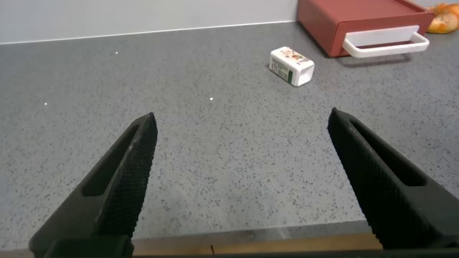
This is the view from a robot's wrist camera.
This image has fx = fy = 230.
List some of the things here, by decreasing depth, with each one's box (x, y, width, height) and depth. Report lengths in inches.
- red box with handle: [298, 0, 136, 58]; 17.8 in
- small white box: [270, 47, 45, 40]; 16.0 in

